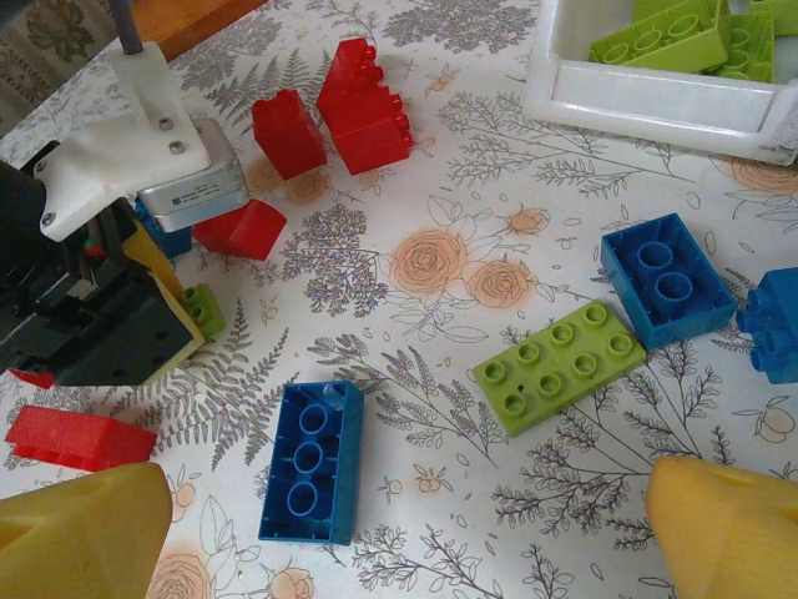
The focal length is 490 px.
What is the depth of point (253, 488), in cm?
22.3
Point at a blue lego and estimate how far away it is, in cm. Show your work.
Pixel: (675, 296)
Opposite edges: (640, 224), (695, 334)
Span in pixels = sqrt((695 - 640)**2 + (334 - 224)**2) = 123 px
True span ~ 5.0 cm
Distance from the camera = focal length * true span / span in pixels = 490 * 5.0 / 123 = 19.9 cm
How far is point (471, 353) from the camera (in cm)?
22.4
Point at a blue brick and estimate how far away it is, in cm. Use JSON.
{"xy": [768, 317], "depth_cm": 17.1}
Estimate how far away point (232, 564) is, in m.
0.21
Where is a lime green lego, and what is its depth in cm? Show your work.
Pixel: (586, 350)
Opposite edges: (491, 404), (623, 328)
Span in pixels = sqrt((623 - 491)**2 + (404 - 328)**2) = 152 px
True span ~ 6.2 cm
Distance from the camera = focal length * true span / span in pixels = 490 * 6.2 / 152 = 20.0 cm
